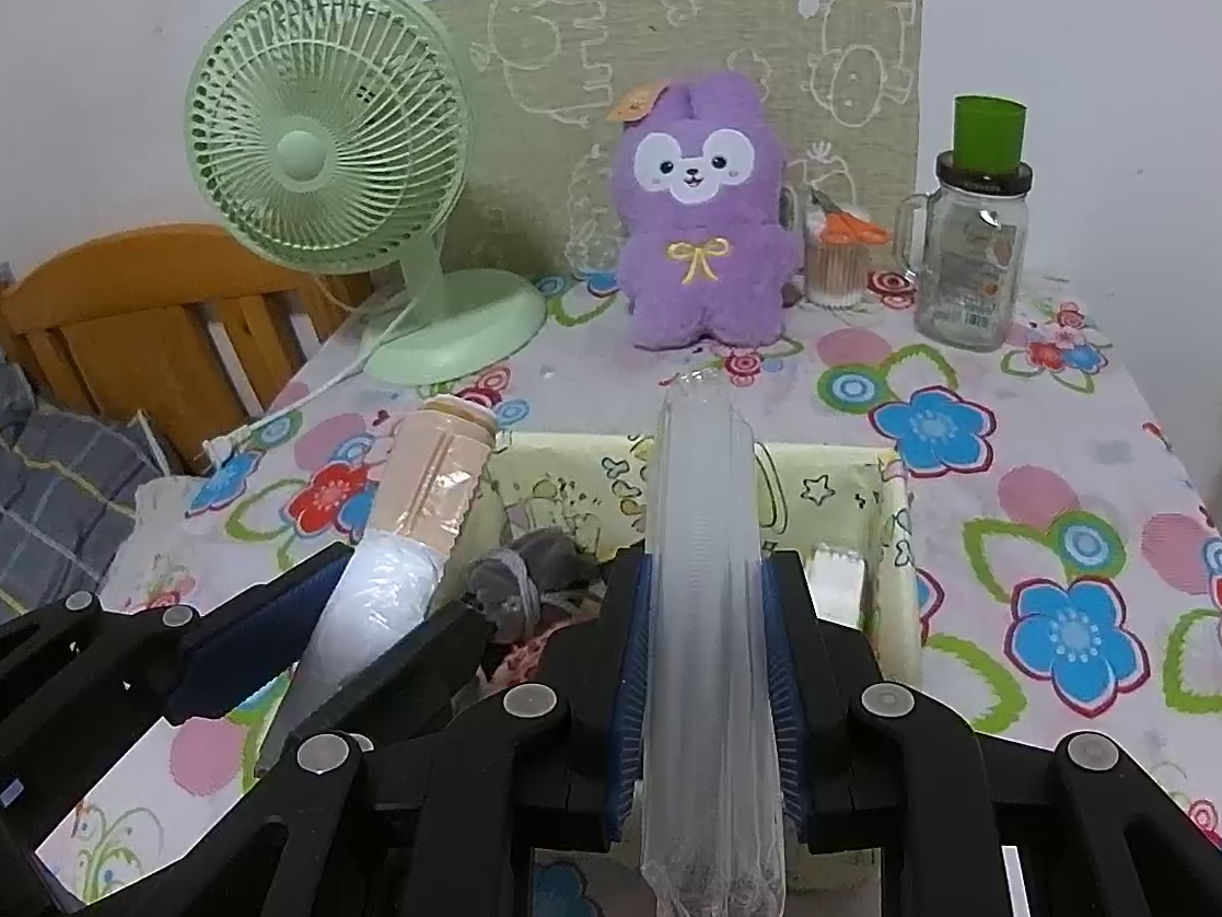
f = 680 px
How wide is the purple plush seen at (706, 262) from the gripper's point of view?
Roughly 11.9 cm.
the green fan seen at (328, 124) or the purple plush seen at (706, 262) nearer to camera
The green fan, it seems.
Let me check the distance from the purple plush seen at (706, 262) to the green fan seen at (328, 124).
Estimated: 27.9 cm.
